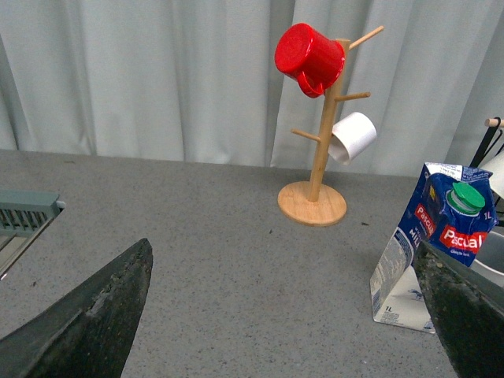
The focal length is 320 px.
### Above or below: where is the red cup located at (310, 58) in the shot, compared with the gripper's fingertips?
Above

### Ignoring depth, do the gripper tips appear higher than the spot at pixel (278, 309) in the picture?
Yes

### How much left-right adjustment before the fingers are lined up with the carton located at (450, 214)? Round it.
18 centimetres to the right

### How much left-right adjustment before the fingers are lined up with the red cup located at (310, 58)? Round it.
6 centimetres to the right

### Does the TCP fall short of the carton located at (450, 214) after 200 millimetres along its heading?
No

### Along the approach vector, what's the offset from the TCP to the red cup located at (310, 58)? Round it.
35 centimetres

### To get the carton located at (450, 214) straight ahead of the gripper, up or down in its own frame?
Down

